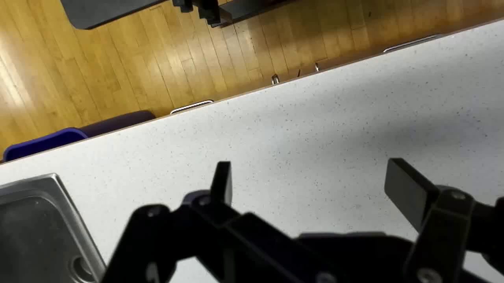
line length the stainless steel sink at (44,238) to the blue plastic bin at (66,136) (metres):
0.337
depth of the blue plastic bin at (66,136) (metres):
0.968
